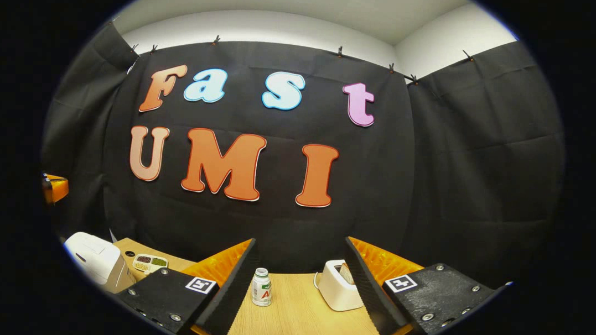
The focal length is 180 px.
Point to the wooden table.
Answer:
(299, 318)

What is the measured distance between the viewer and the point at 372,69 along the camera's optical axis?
924mm

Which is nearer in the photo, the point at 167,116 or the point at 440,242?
the point at 440,242

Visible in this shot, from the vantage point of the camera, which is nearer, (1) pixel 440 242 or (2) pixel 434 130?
(1) pixel 440 242

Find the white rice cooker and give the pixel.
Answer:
[93,260]

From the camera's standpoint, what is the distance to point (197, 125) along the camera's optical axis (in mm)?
712

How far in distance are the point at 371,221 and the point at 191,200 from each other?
34.27 inches

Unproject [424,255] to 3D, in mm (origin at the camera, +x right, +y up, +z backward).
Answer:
(605, -490, -599)

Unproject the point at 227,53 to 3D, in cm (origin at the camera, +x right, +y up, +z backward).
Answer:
(-40.5, 72.2, -75.3)

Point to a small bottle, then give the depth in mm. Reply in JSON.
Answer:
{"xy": [262, 286], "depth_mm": 395}

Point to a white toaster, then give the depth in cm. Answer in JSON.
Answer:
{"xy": [338, 286], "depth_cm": 40.3}

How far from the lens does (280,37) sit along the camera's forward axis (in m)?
1.148

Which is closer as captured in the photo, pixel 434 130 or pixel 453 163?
pixel 453 163

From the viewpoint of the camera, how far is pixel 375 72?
0.926 metres

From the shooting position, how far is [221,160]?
724 mm

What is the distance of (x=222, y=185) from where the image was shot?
2.382 ft

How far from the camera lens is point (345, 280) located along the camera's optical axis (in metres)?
0.414

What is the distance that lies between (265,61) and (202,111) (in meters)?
0.452

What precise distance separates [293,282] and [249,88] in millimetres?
1013

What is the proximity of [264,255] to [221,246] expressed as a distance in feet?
0.676

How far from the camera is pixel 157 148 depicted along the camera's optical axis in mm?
674

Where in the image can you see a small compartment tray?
[150,261]
